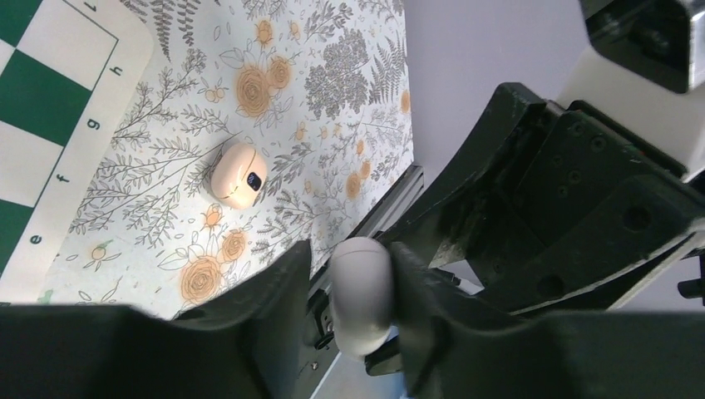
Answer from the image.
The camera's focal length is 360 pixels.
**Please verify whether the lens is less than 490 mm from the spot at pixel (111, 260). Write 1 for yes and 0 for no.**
1

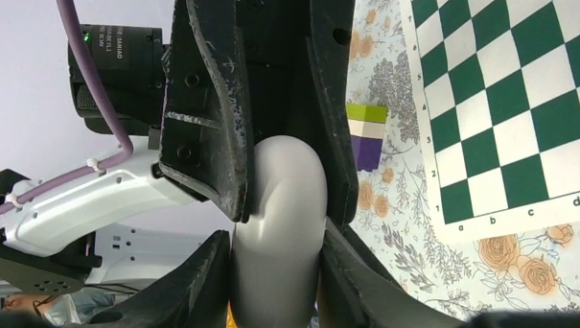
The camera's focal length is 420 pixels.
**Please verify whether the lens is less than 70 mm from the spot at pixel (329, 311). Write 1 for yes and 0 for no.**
0

